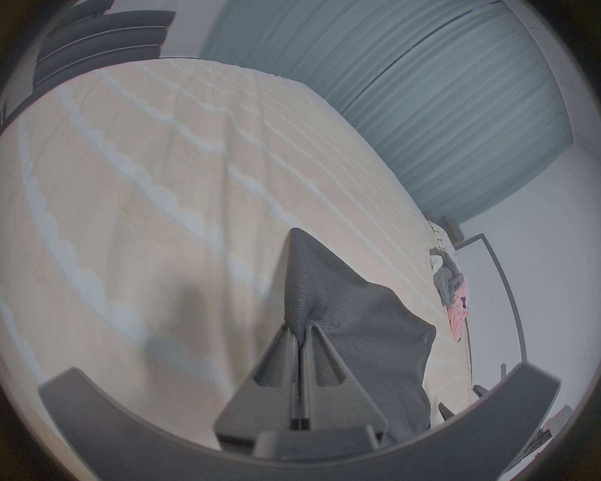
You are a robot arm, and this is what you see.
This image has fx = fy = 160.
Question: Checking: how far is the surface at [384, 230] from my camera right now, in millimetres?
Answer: Roughly 332 mm.

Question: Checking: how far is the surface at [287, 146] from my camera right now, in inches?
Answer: Roughly 9 in.

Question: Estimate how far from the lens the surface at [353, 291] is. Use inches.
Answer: Roughly 7 in.

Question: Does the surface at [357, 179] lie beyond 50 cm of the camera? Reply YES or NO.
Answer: NO.

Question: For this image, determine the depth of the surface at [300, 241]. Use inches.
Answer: Roughly 6 in.

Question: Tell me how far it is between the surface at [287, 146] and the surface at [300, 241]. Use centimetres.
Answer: Roughly 17 cm.

